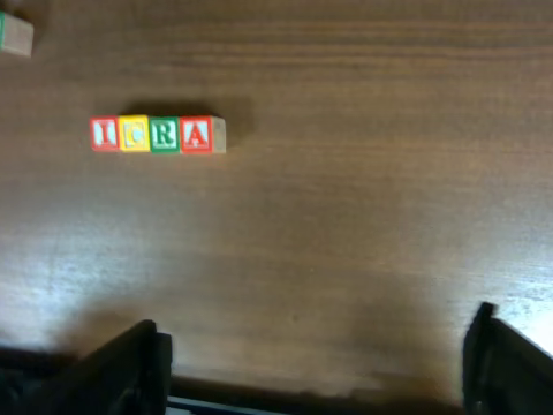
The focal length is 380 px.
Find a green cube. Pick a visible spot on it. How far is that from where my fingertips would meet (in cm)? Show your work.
Where the fingertips would meet: pixel (295, 343), depth ≈ 9.5 cm
Green cube: pixel (163, 125), depth ≈ 32.7 cm
Ahead = object depth - fingertip depth = 32.7 - 9.5 = 23.2 cm
Right of the fingertips ≈ -11.6 cm
Down from the fingertips ≈ -10.6 cm
Total distance = √(ahead² + right² + down²) = √(23.2² + (-11.6)² + (-10.6)²) = 28.0 cm
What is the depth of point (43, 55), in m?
0.374
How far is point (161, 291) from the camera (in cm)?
38.7
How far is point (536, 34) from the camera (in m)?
0.285
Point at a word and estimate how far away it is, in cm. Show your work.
Location: (127, 133)
Opposite edges: (91, 133), (224, 135)
Span in pixels = √((224 - 91)² + (135 - 133)²) = 133 px
Real span ≈ 12.5 cm
Depth = focal length · real span / span in pixels = 380 · 12.5 / 133 = 35.7 cm
